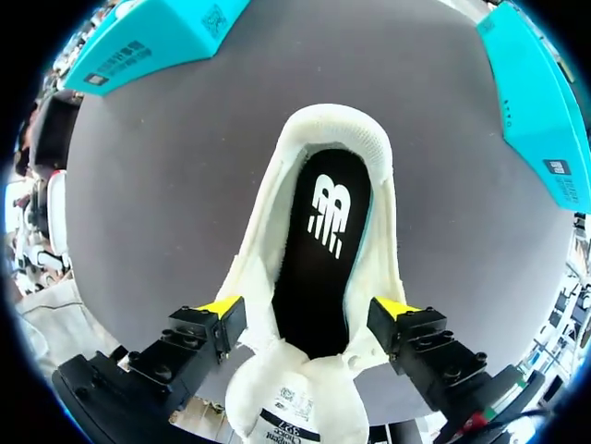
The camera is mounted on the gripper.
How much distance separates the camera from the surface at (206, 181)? 7.2 in
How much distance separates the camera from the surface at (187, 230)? 7.6 in
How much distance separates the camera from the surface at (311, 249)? 6.0 in
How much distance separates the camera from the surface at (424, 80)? 5.8 in
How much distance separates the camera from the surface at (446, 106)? 6.0 in
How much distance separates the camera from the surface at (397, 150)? 6.6 in
